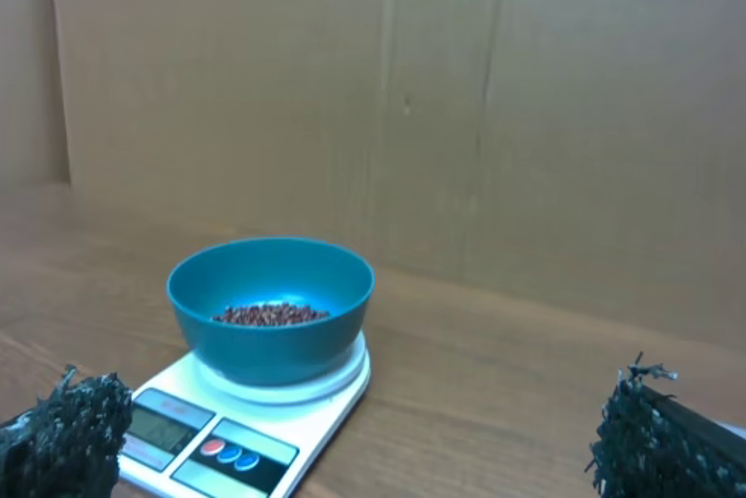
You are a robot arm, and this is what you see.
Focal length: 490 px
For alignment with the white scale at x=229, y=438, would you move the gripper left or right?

Measured against the claw, the white scale lies left.

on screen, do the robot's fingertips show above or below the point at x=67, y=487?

The robot's fingertips appear above the point at x=67, y=487 in the picture.

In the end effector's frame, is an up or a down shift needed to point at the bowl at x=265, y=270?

In the tool frame, pointing straight at the bowl at x=265, y=270 requires the gripper to move down.

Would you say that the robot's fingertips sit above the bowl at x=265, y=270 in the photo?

Nope.

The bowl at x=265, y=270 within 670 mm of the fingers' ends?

yep

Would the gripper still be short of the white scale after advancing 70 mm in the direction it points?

yep

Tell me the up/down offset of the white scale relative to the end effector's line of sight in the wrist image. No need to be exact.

The up/down move of the end effector in its own frame that lines it up with the white scale is 210 mm down.

